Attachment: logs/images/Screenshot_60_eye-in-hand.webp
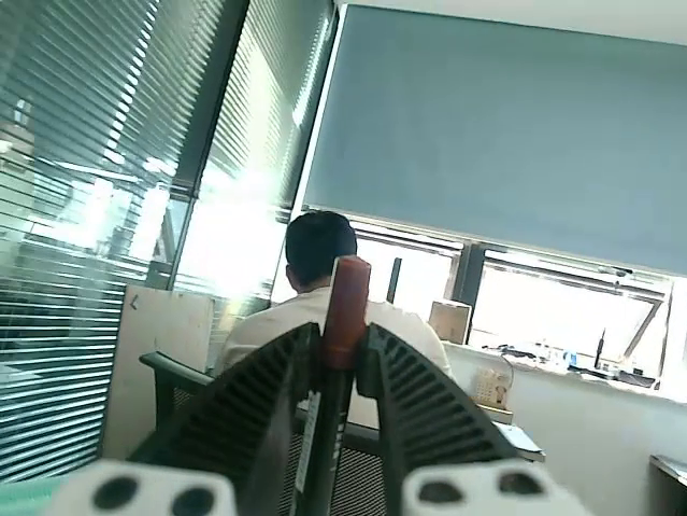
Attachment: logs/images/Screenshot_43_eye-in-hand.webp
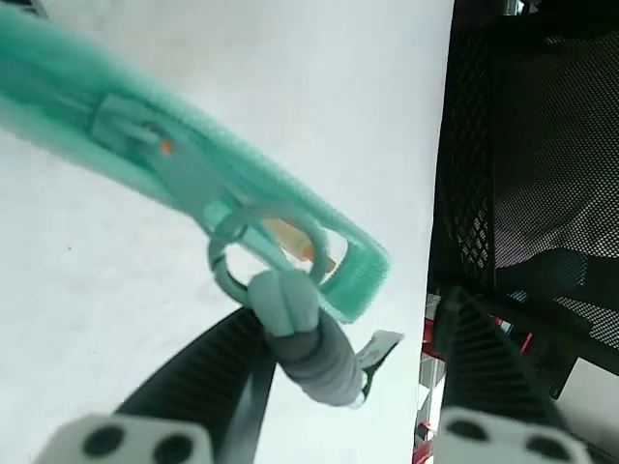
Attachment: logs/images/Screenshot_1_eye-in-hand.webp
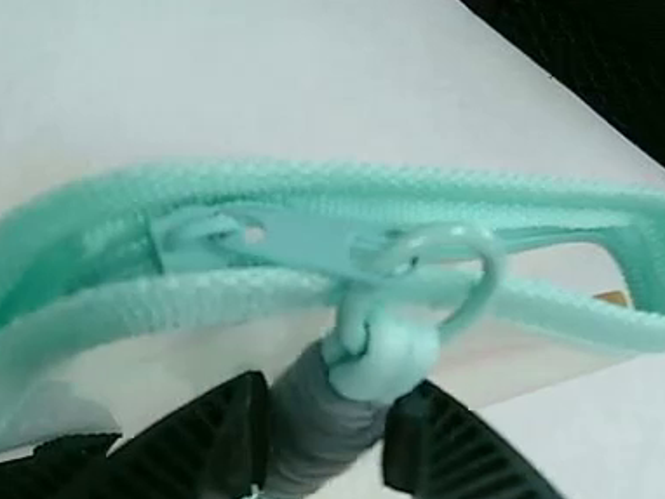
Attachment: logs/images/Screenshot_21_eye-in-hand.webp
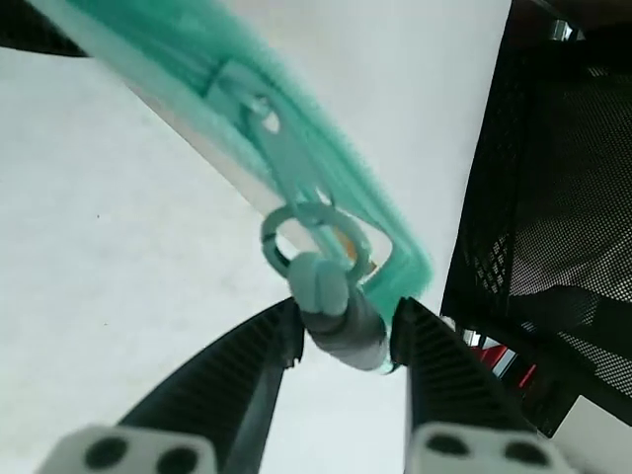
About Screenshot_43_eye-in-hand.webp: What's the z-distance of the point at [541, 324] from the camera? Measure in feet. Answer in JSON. {"result_ft": 1.9}
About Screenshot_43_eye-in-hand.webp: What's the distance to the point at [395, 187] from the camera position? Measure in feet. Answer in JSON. {"result_ft": 1.5}
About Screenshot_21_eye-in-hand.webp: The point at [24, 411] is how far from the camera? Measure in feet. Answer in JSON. {"result_ft": 0.9}
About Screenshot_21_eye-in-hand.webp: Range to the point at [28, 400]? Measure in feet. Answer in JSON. {"result_ft": 0.9}
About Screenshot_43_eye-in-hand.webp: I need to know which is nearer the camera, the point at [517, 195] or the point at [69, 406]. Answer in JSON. {"result": "point at [69, 406]"}
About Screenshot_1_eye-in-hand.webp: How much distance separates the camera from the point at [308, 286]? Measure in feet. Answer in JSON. {"result_ft": 0.4}
